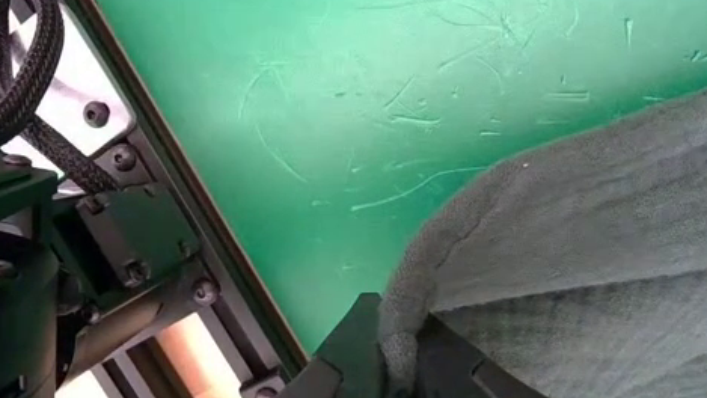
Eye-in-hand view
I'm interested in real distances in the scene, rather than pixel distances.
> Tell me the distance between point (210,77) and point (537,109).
118 mm
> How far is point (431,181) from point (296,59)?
66 mm
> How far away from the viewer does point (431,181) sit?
182 mm
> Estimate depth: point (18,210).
85 mm
